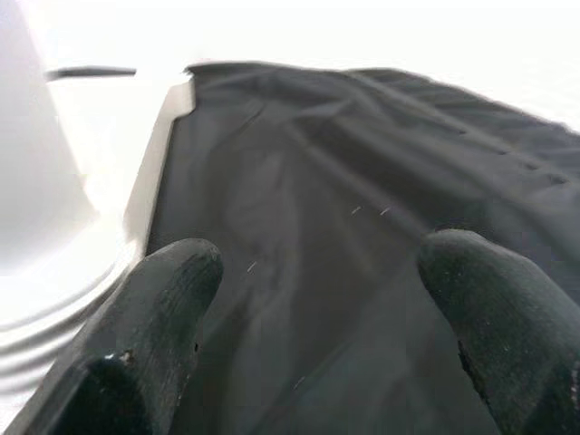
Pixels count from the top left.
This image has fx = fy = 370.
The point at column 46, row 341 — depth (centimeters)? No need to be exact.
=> About 10cm from the camera.
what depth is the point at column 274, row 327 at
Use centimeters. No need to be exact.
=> It's about 15cm away.
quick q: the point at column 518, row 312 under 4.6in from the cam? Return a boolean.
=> True
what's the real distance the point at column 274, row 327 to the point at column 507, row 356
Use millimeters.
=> ~101mm
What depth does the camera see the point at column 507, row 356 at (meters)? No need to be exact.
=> Roughly 0.07m from the viewpoint.
